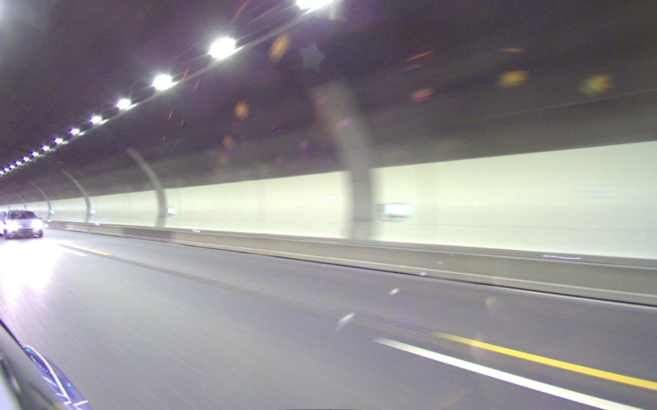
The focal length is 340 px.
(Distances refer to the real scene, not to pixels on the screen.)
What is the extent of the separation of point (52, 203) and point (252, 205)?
48.8 m

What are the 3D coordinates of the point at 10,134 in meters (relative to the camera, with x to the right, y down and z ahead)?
(-26.80, -5.75, 29.26)

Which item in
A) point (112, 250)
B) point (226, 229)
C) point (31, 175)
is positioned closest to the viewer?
point (112, 250)

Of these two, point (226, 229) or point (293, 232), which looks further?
point (226, 229)

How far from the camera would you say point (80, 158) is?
1248 inches

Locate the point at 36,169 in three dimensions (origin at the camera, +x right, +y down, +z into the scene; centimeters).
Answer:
(-3564, -414, 4232)

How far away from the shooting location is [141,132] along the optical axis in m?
22.3

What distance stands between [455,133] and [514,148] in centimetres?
186

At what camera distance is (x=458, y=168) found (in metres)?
11.9

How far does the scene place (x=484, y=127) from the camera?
1086cm

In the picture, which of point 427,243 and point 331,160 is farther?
point 331,160

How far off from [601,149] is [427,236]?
5.65 m

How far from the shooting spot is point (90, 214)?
4030 centimetres

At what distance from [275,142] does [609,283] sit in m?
13.8

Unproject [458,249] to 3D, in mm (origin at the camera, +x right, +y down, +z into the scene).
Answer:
(4654, 1555, 11803)

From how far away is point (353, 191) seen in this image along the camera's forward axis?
15.1m

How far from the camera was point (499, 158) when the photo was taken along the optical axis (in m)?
11.0

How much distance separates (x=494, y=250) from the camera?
1106cm

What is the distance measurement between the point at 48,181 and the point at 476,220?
5385cm

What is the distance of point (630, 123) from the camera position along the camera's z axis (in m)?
8.77

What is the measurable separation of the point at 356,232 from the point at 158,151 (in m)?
16.2

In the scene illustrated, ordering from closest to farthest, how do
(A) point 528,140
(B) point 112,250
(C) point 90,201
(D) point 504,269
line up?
(D) point 504,269, (A) point 528,140, (B) point 112,250, (C) point 90,201

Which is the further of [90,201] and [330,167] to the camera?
[90,201]
